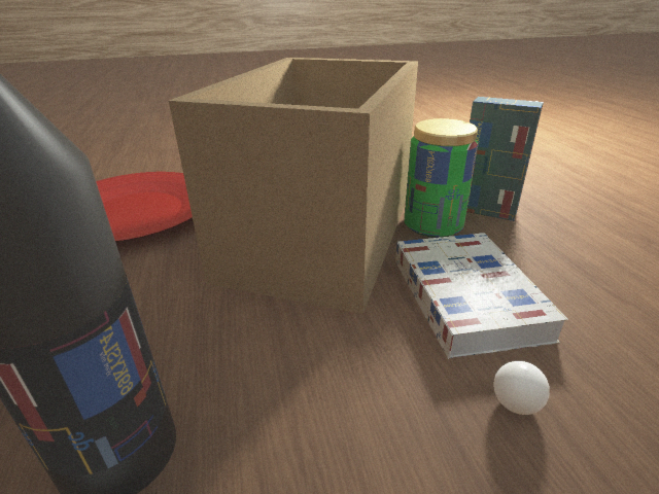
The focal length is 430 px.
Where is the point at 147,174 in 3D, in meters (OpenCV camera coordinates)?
(-0.337, -0.135, 0.789)

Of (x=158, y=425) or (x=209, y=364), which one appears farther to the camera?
(x=209, y=364)

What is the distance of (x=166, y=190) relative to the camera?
0.758m

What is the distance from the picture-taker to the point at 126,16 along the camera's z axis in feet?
7.341

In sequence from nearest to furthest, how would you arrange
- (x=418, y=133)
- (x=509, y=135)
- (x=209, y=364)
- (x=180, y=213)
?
(x=209, y=364)
(x=418, y=133)
(x=509, y=135)
(x=180, y=213)

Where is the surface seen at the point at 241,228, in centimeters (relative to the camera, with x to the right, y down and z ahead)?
(-9.6, -2.0, 46.6)

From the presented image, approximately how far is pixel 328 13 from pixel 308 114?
7.967 ft

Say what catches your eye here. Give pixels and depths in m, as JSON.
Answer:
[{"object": "jar", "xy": [440, 176], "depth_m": 0.561}, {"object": "ball", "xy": [521, 388], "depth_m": 0.339}, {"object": "book", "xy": [476, 295], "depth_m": 0.448}, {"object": "box", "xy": [501, 153], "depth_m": 0.615}]

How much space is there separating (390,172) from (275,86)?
22.1 centimetres

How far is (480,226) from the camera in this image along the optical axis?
640 mm

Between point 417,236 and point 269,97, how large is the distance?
287 millimetres

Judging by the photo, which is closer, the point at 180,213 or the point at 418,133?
the point at 418,133

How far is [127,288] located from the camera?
268 millimetres

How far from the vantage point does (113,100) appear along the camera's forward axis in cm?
141.8

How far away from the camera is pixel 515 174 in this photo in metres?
0.619

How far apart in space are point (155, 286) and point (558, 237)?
0.553m

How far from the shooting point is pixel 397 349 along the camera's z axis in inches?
16.82

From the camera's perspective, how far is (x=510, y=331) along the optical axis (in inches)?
16.28
